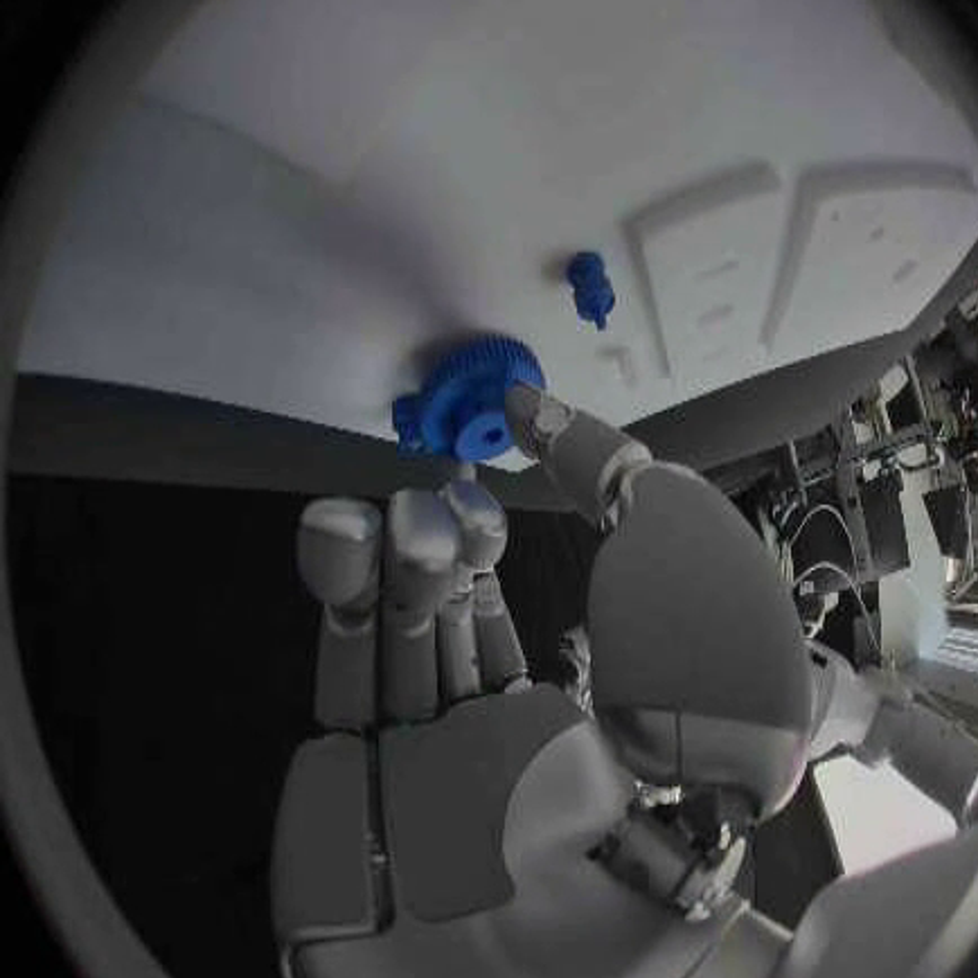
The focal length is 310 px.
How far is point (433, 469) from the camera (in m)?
0.258
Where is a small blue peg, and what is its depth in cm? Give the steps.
Pixel: (591, 287)
Endpoints: (579, 254), (605, 328)
Span in pixels = sqrt((605 - 579)**2 + (328 - 254)**2) = 78 px
Actual span ~ 2.3 cm
Distance = focal length * actual span / span in pixels = 310 * 2.3 / 78 = 9.1 cm
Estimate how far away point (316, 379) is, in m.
0.110
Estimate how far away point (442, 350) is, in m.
0.120
